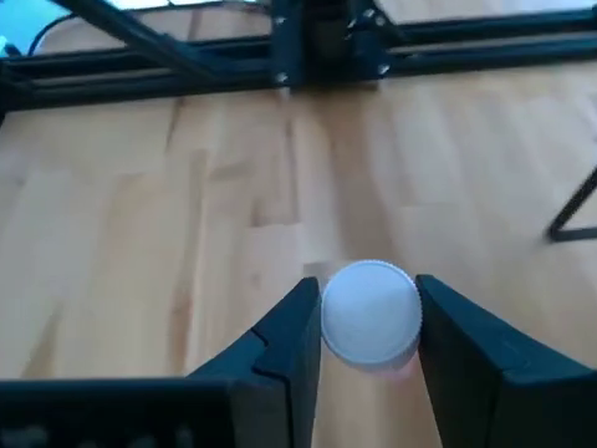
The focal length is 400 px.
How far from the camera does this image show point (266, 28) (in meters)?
0.51

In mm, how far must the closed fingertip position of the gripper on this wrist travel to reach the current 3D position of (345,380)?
189

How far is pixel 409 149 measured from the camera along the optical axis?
381mm

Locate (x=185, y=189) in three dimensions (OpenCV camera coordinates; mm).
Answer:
(-103, -32, 381)

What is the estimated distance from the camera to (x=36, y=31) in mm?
530

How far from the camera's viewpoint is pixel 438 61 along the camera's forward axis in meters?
0.43

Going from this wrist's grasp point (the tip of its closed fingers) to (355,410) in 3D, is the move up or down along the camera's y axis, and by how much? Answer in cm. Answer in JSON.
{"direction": "down", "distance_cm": 10.4}

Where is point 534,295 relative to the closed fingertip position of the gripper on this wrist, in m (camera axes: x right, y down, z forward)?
(0.160, 0.036, 0.183)

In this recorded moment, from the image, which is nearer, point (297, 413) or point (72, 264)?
point (297, 413)

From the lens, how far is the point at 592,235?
1.023 ft

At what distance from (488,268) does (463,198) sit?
0.07 m

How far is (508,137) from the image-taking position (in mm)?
378

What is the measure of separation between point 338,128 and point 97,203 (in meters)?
0.24

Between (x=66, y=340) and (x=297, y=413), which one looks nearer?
(x=297, y=413)

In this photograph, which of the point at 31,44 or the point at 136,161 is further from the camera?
the point at 31,44

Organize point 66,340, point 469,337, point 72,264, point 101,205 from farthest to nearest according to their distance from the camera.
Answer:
point 101,205
point 72,264
point 66,340
point 469,337

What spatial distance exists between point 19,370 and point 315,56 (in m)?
0.38

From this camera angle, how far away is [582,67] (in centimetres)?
42.4

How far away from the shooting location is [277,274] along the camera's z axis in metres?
0.32

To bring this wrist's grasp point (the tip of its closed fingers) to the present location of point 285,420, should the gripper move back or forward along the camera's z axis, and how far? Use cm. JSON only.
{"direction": "back", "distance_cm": 4.8}

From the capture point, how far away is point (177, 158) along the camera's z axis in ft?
1.32

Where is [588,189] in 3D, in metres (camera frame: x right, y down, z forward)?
(0.201, -0.024, 0.262)

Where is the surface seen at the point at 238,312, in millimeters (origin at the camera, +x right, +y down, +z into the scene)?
(-45, 67, 309)

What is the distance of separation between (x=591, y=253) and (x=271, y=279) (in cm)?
25.7

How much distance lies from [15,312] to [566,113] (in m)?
0.53

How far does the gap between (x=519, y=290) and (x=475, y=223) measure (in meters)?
0.07

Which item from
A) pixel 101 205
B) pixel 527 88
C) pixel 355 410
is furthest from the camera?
pixel 527 88
